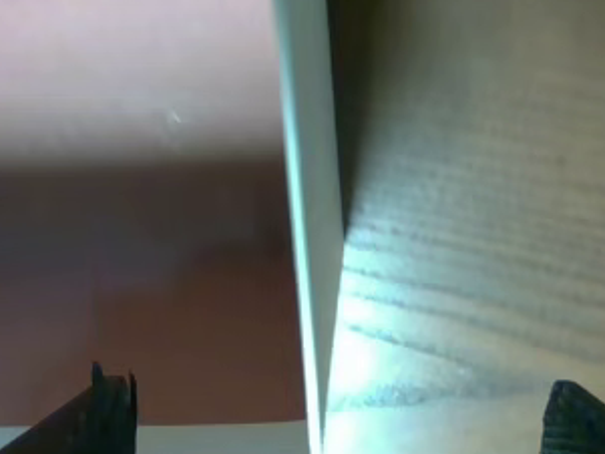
From the camera's point of view, is point <99, 236> or point <208, 31> farther away?
(A) point <208, 31>
(B) point <99, 236>
(B)
Distance from camera: which is greater, point <1, 37> or point <573, 406>?
(A) point <1, 37>
(B) point <573, 406>
(A)
Estimate how far from the lens point <362, 171> is.
(A) 118 mm
(B) 192 mm
(B)
If you measured straight from point <99, 236> to point <340, 43> with a ruler, what would you get?
(A) 34 mm
(B) 98 mm
(C) 57 mm
(D) 20 mm
(B)
How much distance lies between point <362, 171> and point <497, 288>, point to point?
(A) 57 mm
(B) 36 mm
(C) 145 mm
(D) 91 mm
(A)
distance from camera to point <340, 43>?
(A) 107 mm
(B) 177 mm
(B)
